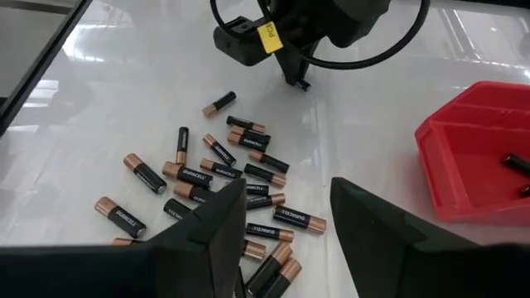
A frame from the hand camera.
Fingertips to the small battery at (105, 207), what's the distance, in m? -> about 0.201 m
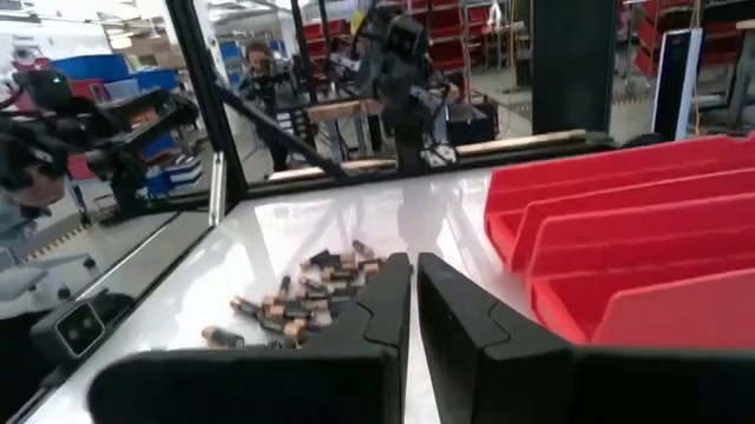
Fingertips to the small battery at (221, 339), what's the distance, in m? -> about 0.324 m
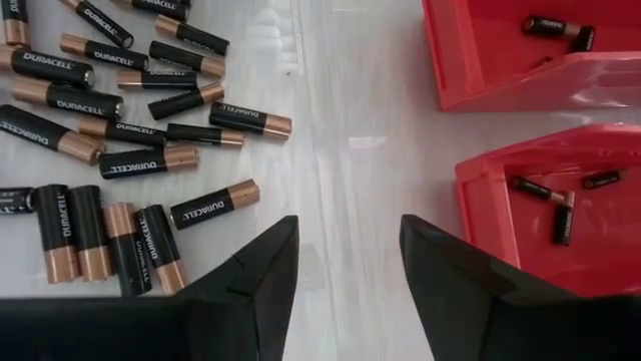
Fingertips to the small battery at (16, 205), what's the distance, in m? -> about 0.166 m
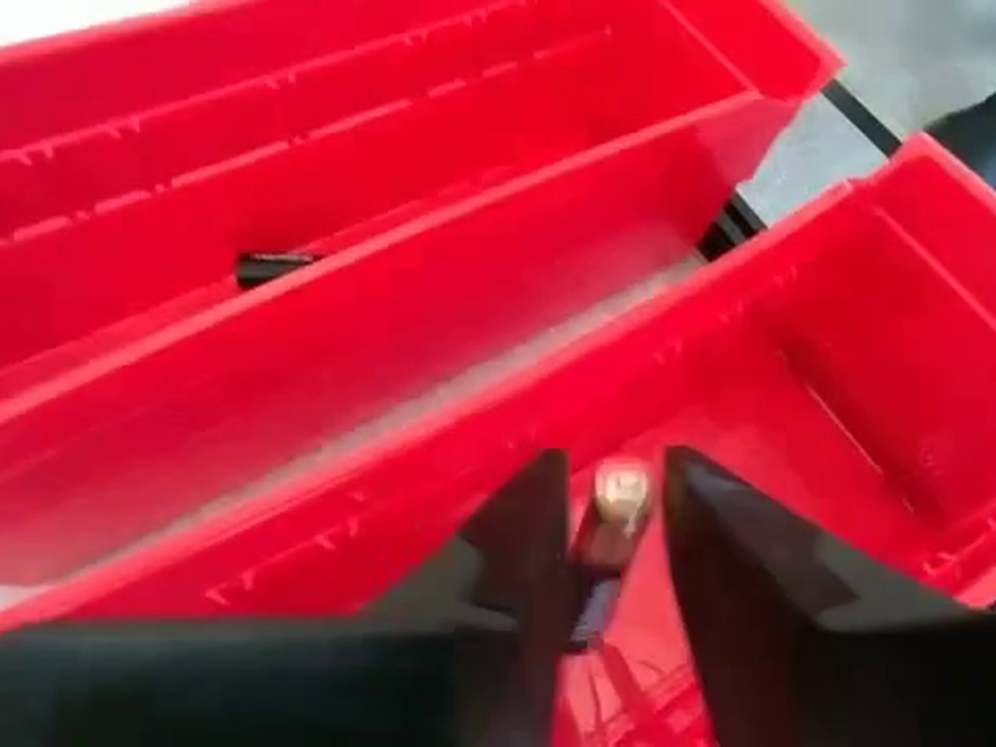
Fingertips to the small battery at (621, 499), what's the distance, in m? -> about 0.015 m
